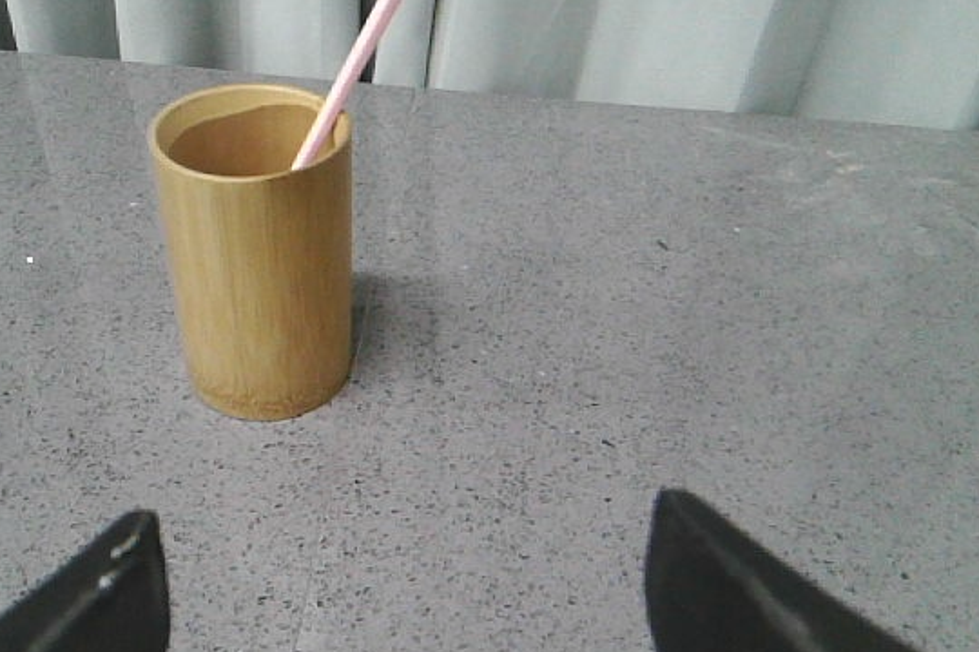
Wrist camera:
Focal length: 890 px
To center the pale pink chopstick near (359,55) on the gripper's axis, what sideways and vertical motion is required (cm)? Answer: 2.1 cm to the left; 4.6 cm up.
am I lined up on the tan bamboo cylinder near (254,230) to within 3 cm Answer: No.
How far is it, along the gripper's heading, from the fingertips to the tan bamboo cylinder near (254,230) (cm)? Answer: Approximately 23.1 cm.
